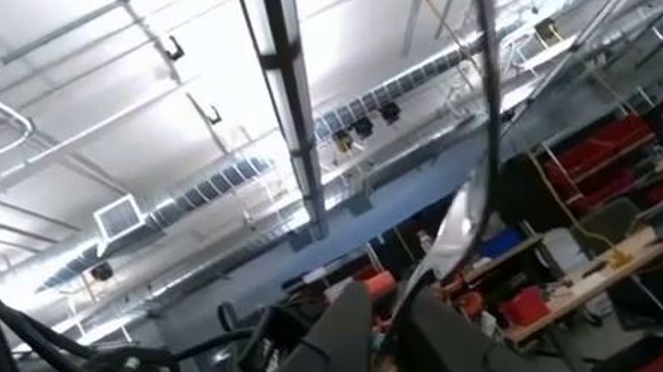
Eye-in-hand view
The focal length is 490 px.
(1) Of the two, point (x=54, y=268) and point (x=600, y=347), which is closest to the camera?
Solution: Point (x=600, y=347)
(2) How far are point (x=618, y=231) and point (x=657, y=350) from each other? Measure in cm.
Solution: 63 cm
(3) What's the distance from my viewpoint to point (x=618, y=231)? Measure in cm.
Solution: 243 cm
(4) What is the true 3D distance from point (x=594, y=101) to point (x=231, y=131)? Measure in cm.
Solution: 362 cm
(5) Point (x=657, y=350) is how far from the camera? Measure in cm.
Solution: 238 cm
